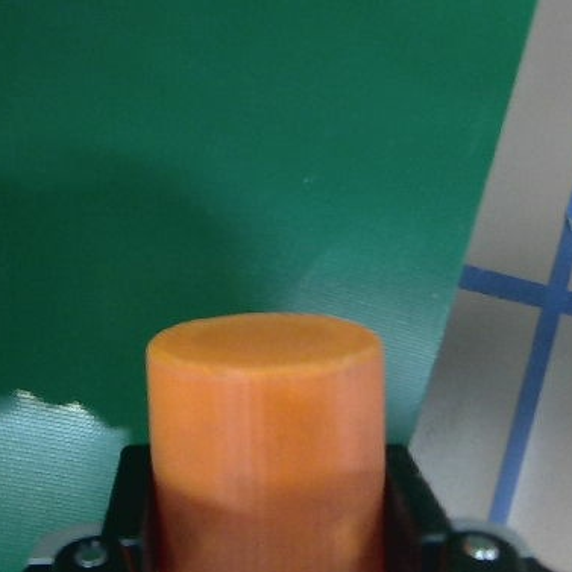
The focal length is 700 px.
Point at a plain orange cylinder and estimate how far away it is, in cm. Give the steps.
Location: (269, 401)
Opposite edges: (152, 454), (383, 454)
Size in the image = 383 - 152 = 231 px
Real size: about 4.1 cm
Depth = focal length * real size / size in the image = 700 * 4.1 / 231 = 12.4 cm
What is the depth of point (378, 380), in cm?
12.6
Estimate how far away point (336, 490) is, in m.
0.117
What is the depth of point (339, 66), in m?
0.184
